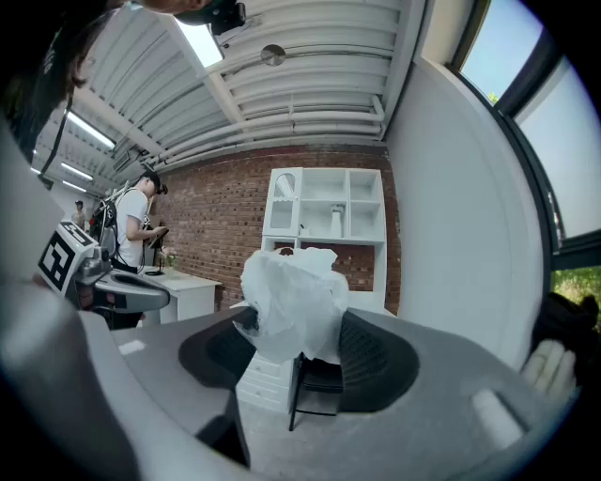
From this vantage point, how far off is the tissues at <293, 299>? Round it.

The camera sees the tissues at <293, 299> at a depth of 8 centimeters.

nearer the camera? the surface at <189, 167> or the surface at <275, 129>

The surface at <189, 167> and the surface at <275, 129> differ in depth, and the closer of them is the surface at <275, 129>.

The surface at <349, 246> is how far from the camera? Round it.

Seen from the camera, the surface at <349, 246> lies at a depth of 134 centimeters.

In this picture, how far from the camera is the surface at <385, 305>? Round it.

The camera is separated from the surface at <385, 305> by 118 centimeters.

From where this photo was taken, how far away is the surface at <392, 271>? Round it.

The z-distance from the camera to the surface at <392, 271> is 123 centimeters.

